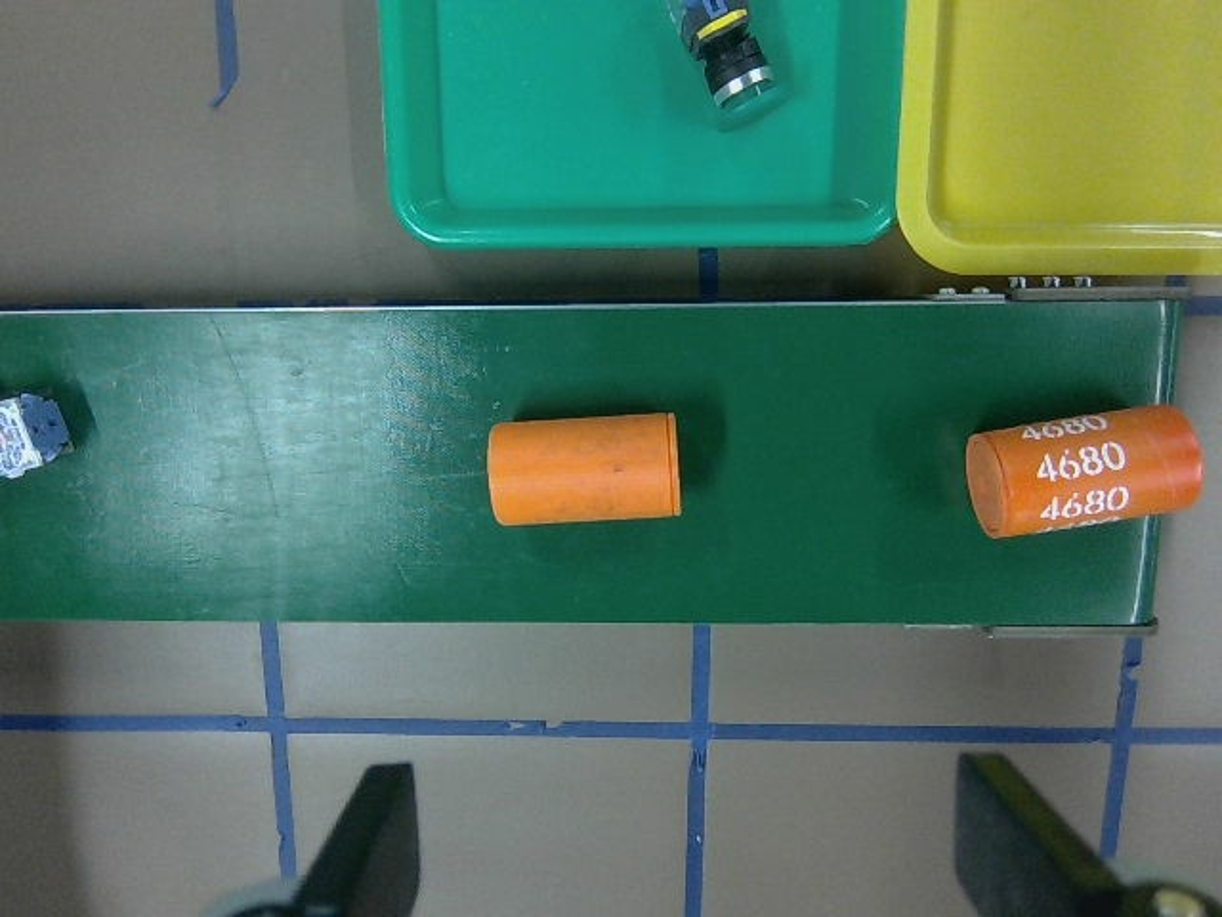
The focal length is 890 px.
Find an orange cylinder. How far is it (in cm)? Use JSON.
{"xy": [583, 469], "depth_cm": 37.6}
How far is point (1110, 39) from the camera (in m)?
0.430
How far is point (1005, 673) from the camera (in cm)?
49.5
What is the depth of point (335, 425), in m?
0.413
